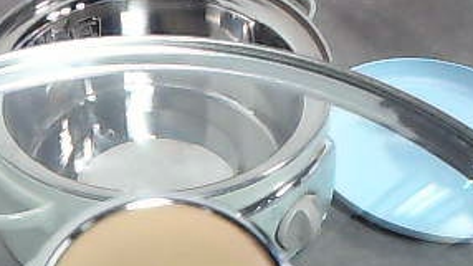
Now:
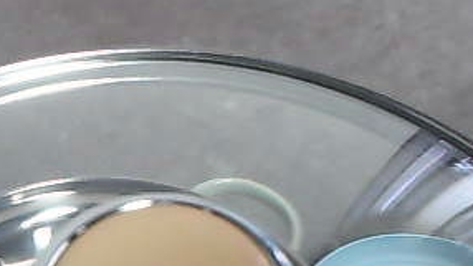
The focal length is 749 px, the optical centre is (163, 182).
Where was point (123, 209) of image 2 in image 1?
moved
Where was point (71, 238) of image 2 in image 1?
moved
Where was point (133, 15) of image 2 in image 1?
out of view
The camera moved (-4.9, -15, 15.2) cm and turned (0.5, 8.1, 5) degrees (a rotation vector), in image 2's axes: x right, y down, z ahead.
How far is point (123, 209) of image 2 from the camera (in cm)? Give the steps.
In image 1: it moved, so can't triangulate
Depth: about 11.4 cm
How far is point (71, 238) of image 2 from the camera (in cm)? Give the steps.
In image 1: it moved, so can't triangulate
Depth: about 11.1 cm
